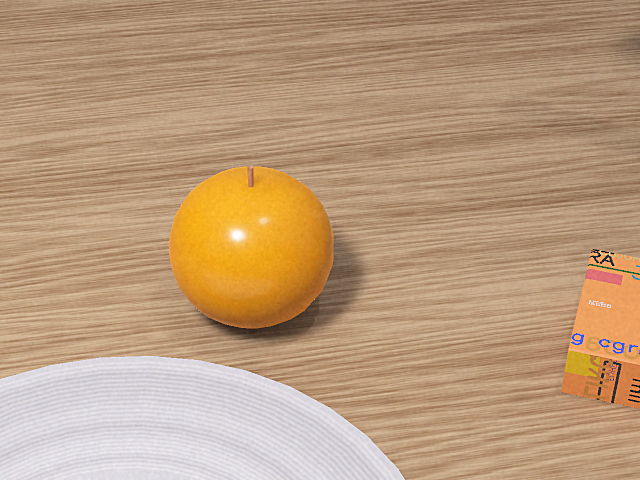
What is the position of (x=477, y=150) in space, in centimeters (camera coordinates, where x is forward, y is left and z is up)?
(75.6, -8.5, 4.9)

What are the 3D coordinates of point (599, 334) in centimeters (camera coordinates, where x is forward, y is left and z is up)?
(60.2, -12.1, -4.1)

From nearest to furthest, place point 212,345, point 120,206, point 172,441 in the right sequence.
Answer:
point 172,441
point 212,345
point 120,206

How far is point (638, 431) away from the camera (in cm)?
59.4

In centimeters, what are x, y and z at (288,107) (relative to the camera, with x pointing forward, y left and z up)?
(78.6, 1.8, 7.5)

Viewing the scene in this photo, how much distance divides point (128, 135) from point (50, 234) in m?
0.093

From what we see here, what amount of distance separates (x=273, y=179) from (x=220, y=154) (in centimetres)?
13.7

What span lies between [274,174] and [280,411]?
0.109m

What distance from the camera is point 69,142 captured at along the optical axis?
2.476ft

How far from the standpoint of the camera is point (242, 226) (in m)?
0.597

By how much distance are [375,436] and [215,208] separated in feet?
0.392

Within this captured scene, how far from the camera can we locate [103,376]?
59.1 centimetres

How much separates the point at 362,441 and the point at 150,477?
8.7cm

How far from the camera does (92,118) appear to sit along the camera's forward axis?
0.773 m

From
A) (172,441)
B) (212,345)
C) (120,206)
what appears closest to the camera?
(172,441)

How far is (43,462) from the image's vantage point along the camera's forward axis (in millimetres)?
565

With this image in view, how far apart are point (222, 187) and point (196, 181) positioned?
119 millimetres

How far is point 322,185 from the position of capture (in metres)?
0.728

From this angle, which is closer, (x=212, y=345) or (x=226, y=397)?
(x=226, y=397)

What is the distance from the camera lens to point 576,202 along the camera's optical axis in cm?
72.0

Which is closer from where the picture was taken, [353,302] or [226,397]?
[226,397]

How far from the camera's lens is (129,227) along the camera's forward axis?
0.697 meters

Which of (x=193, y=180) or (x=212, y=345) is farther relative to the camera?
(x=193, y=180)
